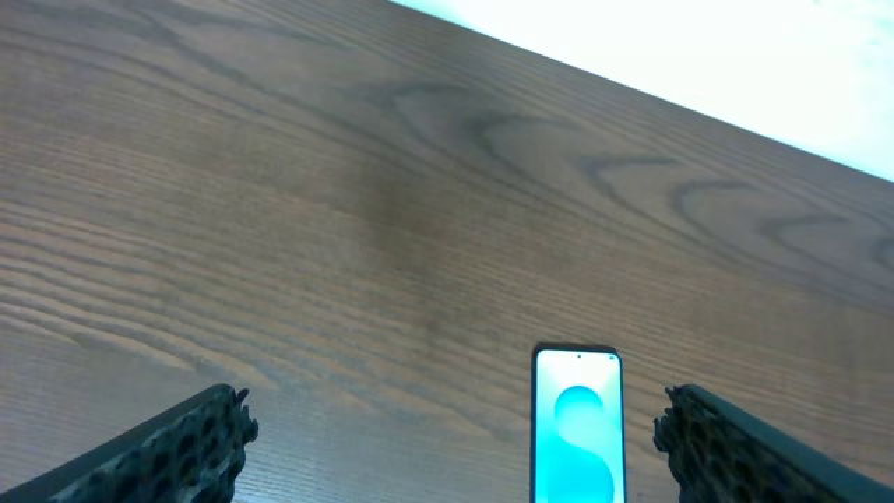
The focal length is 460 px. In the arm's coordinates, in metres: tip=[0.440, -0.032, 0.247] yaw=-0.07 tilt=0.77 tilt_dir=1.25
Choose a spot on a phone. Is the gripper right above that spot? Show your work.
Phone: pixel (579, 475)
Where the gripper would land: (367, 390)
Offset right in the image ≈ 0.162 m
Offset up in the image ≈ -0.061 m
Image right, in the arm's axes = (cos(yaw), sin(yaw)) = (cos(-0.07), sin(-0.07)) = (0.998, -0.070)
Image up, in the arm's axes = (-sin(yaw), cos(yaw)) = (0.070, 0.998)
Move = offset right * image right + offset up * image up = 0.162 * (0.998, -0.070) + (-0.061) * (0.070, 0.998) = (0.157, -0.072) m
Goal = tip + move = (0.440, -0.032) + (0.157, -0.072) = (0.597, -0.104) m
Distance to move = sqrt(0.157^2 + (-0.072)^2) = 0.173 m
Lined up (within 0.02 m)? 0.173 >= 0.02, so no
